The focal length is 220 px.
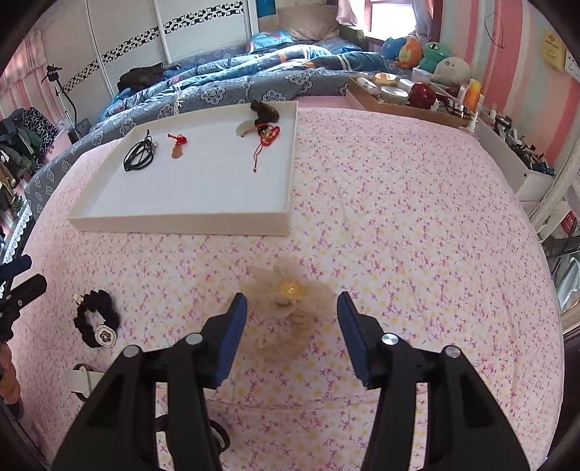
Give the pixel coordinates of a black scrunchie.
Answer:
(96,319)

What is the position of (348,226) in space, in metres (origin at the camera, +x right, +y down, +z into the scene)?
(0.055, -0.011, 0.209)

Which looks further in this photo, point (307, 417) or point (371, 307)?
point (371, 307)

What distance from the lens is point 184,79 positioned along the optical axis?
1074 mm

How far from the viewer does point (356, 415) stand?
11.7cm

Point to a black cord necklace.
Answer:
[140,156]

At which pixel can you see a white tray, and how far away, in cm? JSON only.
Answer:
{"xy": [181, 220], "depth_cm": 19.3}

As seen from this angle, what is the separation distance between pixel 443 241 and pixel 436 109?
45.1 centimetres

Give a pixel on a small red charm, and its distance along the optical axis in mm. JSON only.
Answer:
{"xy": [178, 147], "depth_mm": 301}

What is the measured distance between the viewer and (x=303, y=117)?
335mm

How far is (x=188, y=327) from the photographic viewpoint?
16.0 cm

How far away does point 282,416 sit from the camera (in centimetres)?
12.1

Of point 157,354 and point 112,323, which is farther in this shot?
point 112,323

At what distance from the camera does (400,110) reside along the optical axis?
41.0 cm

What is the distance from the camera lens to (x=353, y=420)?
11.5 cm

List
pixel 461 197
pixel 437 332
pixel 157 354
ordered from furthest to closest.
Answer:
pixel 461 197
pixel 437 332
pixel 157 354

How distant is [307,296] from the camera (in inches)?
6.68

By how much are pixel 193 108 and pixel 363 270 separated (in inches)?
28.19

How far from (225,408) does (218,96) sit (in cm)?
75.5

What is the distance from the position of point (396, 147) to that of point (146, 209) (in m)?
0.356

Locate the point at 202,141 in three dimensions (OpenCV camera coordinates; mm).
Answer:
(-140, -153, 312)
